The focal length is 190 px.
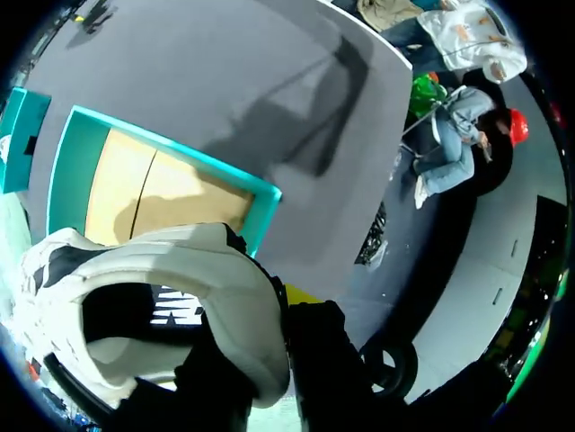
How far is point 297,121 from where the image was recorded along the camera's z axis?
348 mm

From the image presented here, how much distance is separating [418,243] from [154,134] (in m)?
2.18

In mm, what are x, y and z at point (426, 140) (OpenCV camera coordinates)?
(1508, -774, 1438)

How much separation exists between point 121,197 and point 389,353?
7.798 feet

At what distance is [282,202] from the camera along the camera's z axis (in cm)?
37.0

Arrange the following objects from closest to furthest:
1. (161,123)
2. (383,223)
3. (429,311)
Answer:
(161,123) < (383,223) < (429,311)

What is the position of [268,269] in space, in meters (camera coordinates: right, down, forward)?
(-0.028, 0.114, 0.389)

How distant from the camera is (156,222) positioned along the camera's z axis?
1.015 ft

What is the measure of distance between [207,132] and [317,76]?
0.883ft

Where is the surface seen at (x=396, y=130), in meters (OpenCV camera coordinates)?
(0.314, -0.232, 0.410)

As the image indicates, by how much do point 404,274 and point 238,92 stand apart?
211.2 centimetres

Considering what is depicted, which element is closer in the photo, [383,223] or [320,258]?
[320,258]

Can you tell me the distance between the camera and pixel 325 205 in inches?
15.51

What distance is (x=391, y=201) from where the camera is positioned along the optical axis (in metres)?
1.41

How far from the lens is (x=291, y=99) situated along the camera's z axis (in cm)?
33.5

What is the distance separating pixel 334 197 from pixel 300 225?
9.6 cm

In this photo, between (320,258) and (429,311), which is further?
(429,311)

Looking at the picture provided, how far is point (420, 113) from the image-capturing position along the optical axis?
131.0 cm

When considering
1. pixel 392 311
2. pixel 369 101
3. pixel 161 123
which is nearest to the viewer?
pixel 161 123

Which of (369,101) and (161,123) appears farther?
(369,101)

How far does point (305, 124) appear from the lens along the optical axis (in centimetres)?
35.2

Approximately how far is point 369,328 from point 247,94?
2.27 m

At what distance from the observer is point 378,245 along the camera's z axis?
1.12 metres
